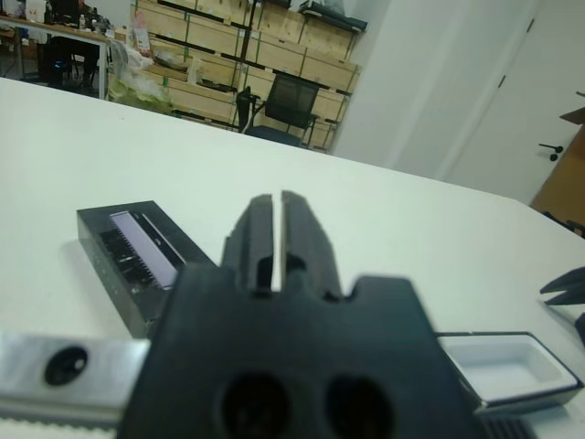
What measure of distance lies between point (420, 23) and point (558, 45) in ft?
3.593

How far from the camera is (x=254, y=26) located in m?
2.491

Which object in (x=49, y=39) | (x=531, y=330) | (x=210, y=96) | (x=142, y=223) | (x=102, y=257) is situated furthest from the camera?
(x=49, y=39)

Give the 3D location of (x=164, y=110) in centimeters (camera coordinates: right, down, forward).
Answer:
(-94.0, -93.2, 227.4)

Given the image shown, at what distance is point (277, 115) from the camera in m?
2.440

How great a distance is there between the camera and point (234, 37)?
248.2cm

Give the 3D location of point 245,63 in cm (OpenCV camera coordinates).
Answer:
(-28.7, -144.9, 248.6)

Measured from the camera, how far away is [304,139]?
2743mm

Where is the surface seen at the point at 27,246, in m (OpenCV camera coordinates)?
(-0.166, 0.017, 0.177)

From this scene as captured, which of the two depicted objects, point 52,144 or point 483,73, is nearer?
point 52,144

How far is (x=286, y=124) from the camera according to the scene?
2.509m

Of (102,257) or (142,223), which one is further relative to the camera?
(142,223)

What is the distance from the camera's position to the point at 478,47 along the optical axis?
2.369 meters

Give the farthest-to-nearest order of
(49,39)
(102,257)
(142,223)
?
1. (49,39)
2. (142,223)
3. (102,257)

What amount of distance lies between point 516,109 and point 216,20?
2.758 meters

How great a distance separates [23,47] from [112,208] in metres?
4.172

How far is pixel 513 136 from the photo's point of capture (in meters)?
2.279

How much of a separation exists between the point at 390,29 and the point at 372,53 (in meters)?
0.232

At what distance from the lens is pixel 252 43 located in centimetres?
241.1

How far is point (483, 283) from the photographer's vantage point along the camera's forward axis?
0.996ft

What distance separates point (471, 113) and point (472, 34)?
2.269 ft

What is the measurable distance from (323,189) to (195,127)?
31.1 centimetres

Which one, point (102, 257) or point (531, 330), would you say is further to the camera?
point (531, 330)
